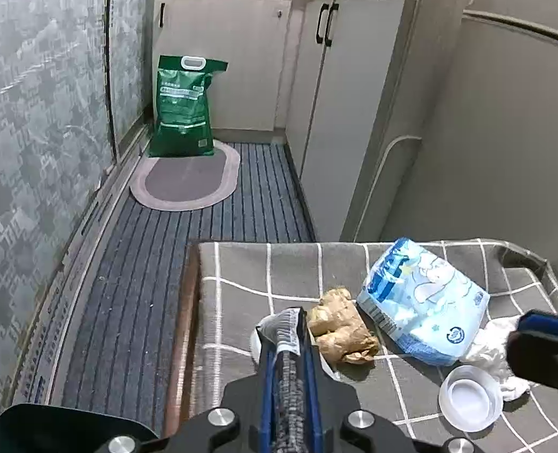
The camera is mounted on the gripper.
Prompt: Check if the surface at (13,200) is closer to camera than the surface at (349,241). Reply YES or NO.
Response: YES.

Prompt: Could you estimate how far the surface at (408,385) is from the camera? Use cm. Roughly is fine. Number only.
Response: 15

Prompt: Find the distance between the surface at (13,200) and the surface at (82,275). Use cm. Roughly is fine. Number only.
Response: 31

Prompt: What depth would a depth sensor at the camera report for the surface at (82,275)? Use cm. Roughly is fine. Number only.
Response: 68

